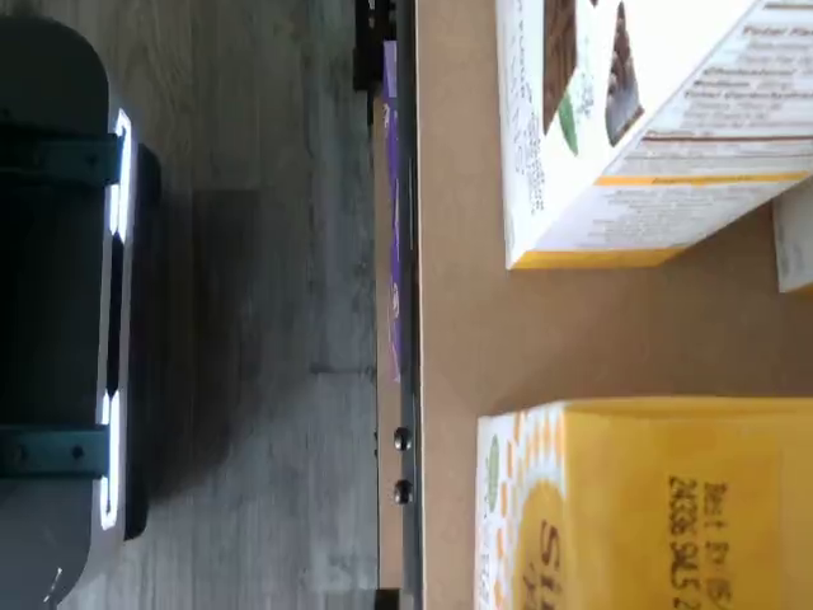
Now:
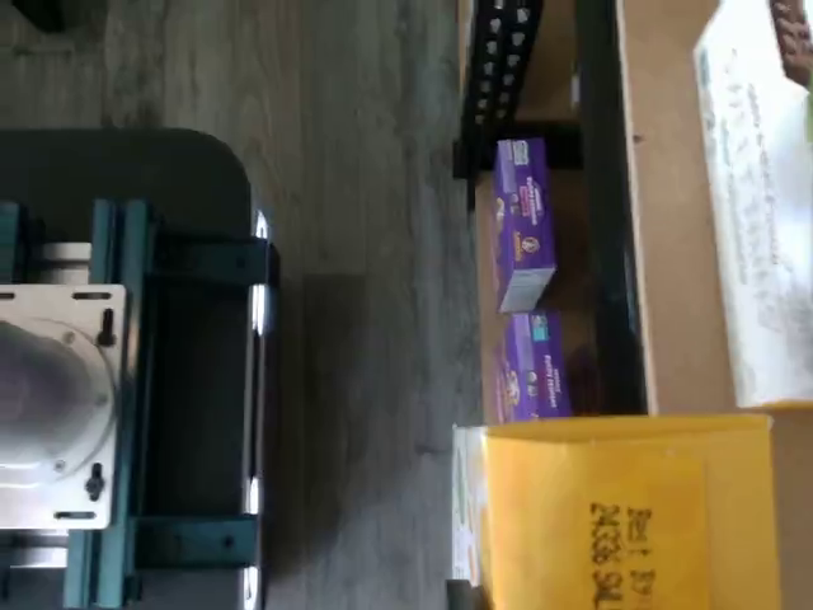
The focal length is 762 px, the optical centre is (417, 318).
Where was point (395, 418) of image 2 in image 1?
[289, 338]
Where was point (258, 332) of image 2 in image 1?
[118, 237]
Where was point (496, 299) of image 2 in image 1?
[389, 212]
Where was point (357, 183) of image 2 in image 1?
[252, 92]
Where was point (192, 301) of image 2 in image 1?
[42, 202]
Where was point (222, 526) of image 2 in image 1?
[71, 437]
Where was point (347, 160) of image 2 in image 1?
[241, 67]
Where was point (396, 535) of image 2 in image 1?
[289, 454]
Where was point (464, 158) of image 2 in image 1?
[361, 66]
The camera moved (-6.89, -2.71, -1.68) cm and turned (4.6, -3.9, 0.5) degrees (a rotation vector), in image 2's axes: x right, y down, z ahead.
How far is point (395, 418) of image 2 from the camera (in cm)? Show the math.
Same point in image 1: (289, 338)
Lens distortion: small
Corrected for the turn = (289, 338) rotated by (-4.6, 3.9, -0.5) degrees = (342, 400)
Disparity in x = 342 - 395 = -53 px
Pixels from centre = 342 - 417 = -75 px
Depth = (focal length * move right - pixels from centre * move ahead) / disparity = (762 * (-6.89) - (-75) * (-1.68)) / (-53) = (-5250.18 - 126) / (-53) = -5376.18 / (-53) = 101.4 cm
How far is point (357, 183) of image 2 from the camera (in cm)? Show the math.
Same point in image 1: (252, 92)
Lens distortion: small
Corrected for the turn = (252, 92) rotated by (-4.6, 3.9, -0.5) degrees = (307, 161)
Disparity in x = 307 - 357 = -50 px
Pixels from centre = 307 - 417 = -110 px
Depth = (focal length * move right - pixels from centre * move ahead) / disparity = (762 * (-6.89) - (-110) * (-1.68)) / (-50) = (-5250.18 - 184.8) / (-50) = -5434.98 / (-50) = 108.7 cm
